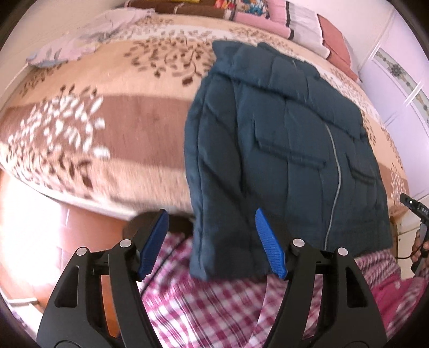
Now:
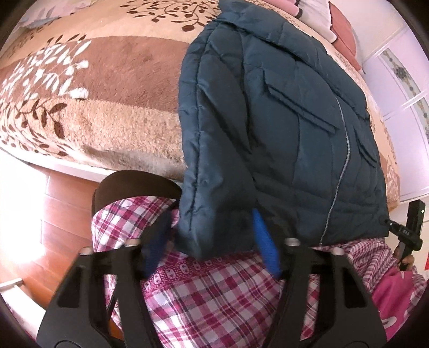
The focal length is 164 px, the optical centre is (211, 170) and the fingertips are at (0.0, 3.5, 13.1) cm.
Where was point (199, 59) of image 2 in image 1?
[198, 125]
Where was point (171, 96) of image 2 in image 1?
[179, 156]
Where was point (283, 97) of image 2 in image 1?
[271, 147]
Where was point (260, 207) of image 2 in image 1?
[255, 243]
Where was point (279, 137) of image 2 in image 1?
[269, 184]
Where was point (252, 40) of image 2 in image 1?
[244, 89]
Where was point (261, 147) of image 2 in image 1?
[253, 195]
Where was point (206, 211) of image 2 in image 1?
[209, 250]
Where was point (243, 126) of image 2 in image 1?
[237, 182]
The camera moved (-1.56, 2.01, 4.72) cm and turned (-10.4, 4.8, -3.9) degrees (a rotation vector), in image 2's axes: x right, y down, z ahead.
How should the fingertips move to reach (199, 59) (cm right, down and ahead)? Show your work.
Match in image 1: (198, 125)
Lens distortion: too large to triangulate
Estimated depth ≈ 13.9 cm
Right of the camera ≈ -1.2 cm
Down from the camera ≈ -11.3 cm
From the fingertips = (right, down, depth) - fingertips = (-1.2, -11.3, 13.9) - (0.0, 3.5, 13.1) = (-1.2, -14.8, 0.8) cm
Is that point where the fingertips would close? no
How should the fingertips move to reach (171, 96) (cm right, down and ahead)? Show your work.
Match in image 1: (179, 156)
Lens distortion: too large to triangulate
Estimated depth ≈ 16.9 cm
Right of the camera ≈ -4.6 cm
Down from the camera ≈ -8.5 cm
From the fingertips = (right, down, depth) - fingertips = (-4.6, -8.5, 16.9) - (0.0, 3.5, 13.1) = (-4.6, -12.0, 3.8) cm
Is that point where the fingertips would close? no
